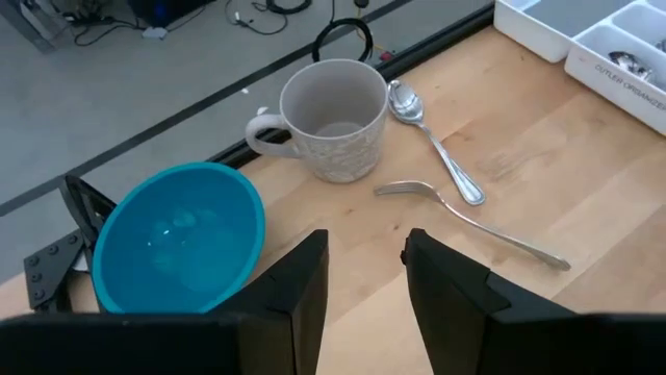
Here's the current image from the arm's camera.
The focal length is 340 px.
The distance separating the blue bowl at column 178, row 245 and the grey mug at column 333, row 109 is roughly 219 millimeters.
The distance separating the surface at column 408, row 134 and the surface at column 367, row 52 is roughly 1314 millimeters.
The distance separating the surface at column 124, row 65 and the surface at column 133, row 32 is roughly 298 millimeters.
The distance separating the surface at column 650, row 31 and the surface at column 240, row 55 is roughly 1773 millimeters.
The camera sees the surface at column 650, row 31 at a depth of 400 millimeters.
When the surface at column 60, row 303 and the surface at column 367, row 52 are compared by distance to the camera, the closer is the surface at column 60, row 303.
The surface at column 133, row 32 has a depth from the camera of 2063 millimeters.
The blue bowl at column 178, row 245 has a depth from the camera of 342 millimeters.
